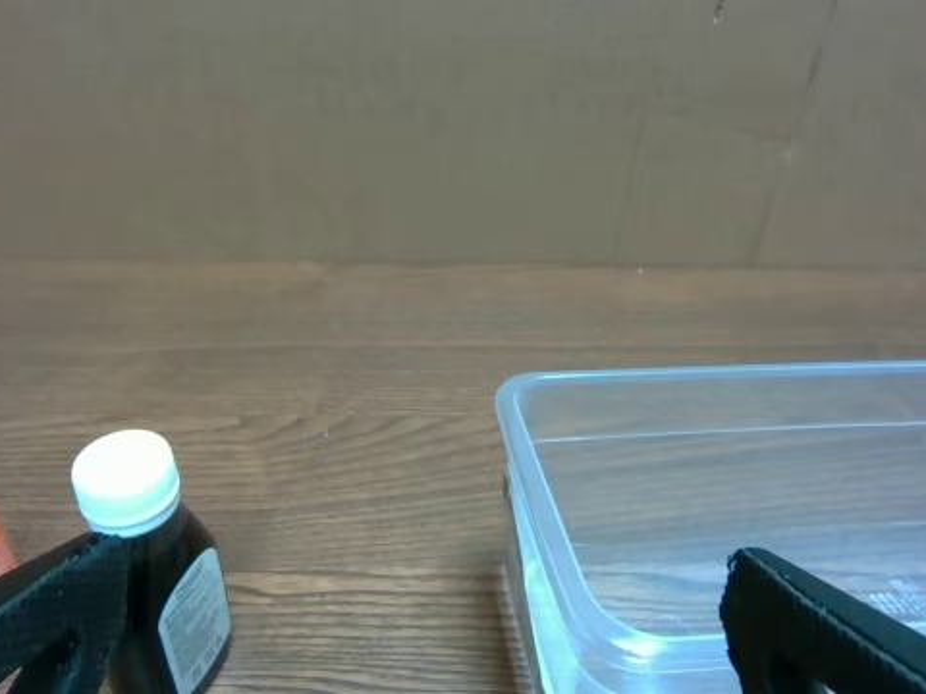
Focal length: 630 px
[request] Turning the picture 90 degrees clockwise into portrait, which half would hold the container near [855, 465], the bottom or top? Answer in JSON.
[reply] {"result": "bottom"}
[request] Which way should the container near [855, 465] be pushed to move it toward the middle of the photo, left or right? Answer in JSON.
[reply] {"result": "left"}
